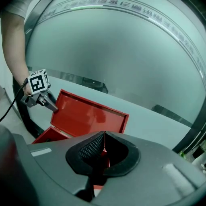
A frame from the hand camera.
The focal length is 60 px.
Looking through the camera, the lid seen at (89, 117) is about 0.271 m away.
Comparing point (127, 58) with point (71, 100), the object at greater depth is point (71, 100).
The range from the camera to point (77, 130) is 0.266 m.
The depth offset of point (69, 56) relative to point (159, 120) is -0.063 m.
